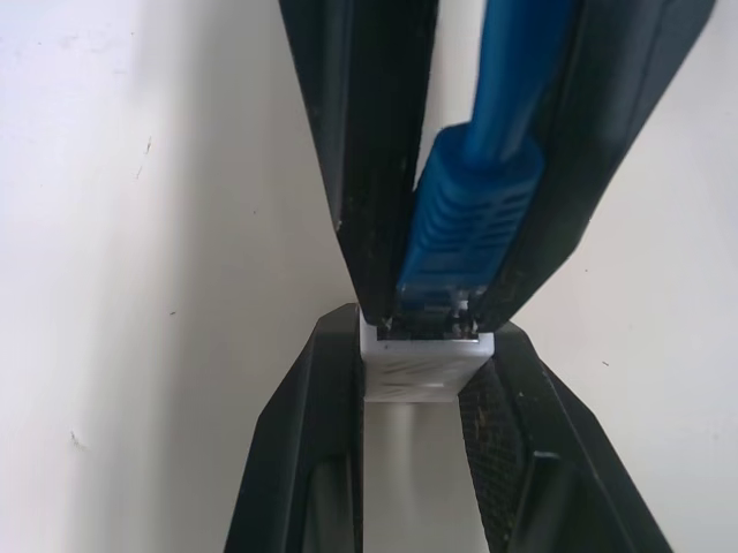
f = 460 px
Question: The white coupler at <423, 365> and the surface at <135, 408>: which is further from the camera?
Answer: The surface at <135, 408>.

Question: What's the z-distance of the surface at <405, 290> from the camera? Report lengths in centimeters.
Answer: Its depth is about 6.2 centimeters.

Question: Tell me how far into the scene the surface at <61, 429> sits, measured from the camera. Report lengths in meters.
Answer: Approximately 0.096 meters.

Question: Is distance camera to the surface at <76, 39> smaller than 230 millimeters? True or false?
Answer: True

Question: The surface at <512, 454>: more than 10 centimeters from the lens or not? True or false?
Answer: False

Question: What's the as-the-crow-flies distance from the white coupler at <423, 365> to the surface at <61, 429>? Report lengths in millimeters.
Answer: Looks like 80 millimeters.

